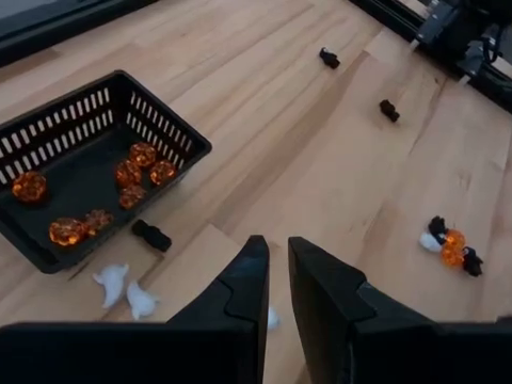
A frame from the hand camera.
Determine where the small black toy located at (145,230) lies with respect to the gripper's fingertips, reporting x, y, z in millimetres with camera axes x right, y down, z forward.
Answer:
(-98, 10, 173)
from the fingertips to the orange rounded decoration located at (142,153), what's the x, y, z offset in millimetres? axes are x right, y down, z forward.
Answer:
(-112, -58, 208)
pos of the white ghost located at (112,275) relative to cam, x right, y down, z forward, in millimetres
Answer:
(-106, 61, 259)
